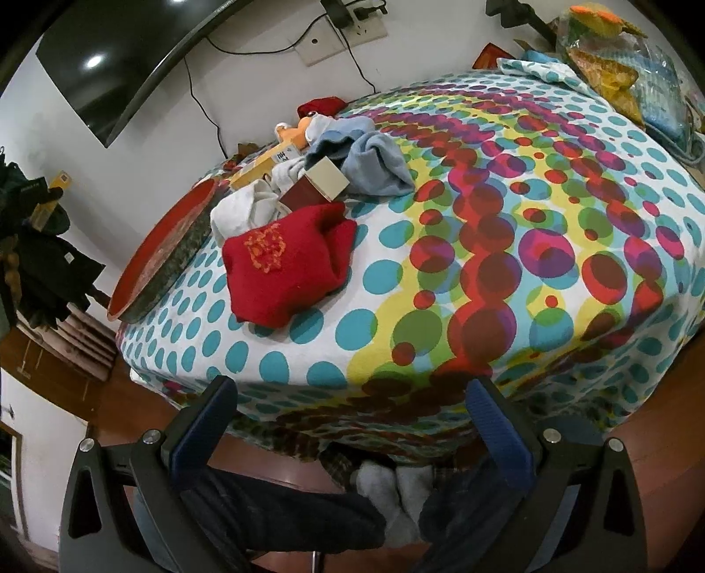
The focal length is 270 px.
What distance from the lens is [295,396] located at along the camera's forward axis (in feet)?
0.601

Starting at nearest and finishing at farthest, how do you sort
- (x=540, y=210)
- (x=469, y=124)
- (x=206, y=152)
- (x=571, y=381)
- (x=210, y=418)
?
1. (x=210, y=418)
2. (x=540, y=210)
3. (x=571, y=381)
4. (x=469, y=124)
5. (x=206, y=152)

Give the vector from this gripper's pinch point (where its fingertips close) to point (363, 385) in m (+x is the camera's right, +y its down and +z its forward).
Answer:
(0.006, 0.011, 0.015)

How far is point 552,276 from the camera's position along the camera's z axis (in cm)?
11.0

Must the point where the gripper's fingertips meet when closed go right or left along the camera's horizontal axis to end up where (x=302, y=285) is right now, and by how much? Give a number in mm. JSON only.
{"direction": "left", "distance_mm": 29}

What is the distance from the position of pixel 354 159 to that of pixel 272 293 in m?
0.114

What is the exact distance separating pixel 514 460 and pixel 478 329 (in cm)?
6.7

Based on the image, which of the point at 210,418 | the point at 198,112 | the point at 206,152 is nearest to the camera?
the point at 210,418

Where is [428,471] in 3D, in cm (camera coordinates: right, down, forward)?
(17.5, 39.1, 51.5)

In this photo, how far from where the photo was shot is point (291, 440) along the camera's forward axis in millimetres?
527

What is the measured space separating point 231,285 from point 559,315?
0.187 meters

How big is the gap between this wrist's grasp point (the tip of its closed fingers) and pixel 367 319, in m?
0.033

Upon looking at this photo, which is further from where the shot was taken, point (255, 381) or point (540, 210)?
point (255, 381)

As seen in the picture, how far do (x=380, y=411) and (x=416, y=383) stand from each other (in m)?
0.062

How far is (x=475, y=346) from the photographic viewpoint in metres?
0.116

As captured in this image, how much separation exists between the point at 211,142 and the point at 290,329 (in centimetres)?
62.6

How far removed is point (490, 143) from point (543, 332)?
17.8 cm

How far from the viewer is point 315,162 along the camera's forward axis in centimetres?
20.4

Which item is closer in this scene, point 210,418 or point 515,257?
point 210,418

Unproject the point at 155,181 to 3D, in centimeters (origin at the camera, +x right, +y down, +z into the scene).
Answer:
(-60.4, -36.4, 61.9)

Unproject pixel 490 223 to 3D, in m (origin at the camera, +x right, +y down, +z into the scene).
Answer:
(0.084, -0.046, 0.145)

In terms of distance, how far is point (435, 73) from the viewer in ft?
1.212

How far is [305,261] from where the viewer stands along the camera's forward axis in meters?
0.153

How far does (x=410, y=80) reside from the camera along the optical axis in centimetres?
39.2

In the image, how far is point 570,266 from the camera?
0.107m

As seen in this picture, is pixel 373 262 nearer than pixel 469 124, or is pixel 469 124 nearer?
pixel 373 262

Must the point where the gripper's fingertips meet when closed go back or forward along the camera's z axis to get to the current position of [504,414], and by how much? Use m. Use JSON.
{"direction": "back", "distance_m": 0.054}
